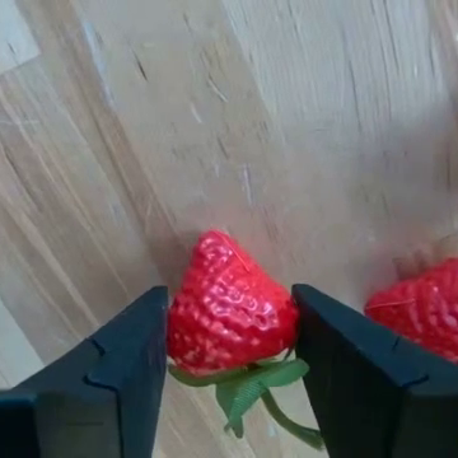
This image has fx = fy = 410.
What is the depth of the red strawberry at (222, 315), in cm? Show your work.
Real span: about 2.9 cm
Edge pixels: (177, 364), (262, 273)
Span in pixels = sqrt((262 - 177)^2 + (364 - 273)^2) = 125 px
Distance = focal length * real span / span in pixels = 410 * 2.9 / 125 = 9.5 cm
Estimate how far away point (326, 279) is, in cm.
11.6
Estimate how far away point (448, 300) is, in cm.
9.7
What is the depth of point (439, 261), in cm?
11.6
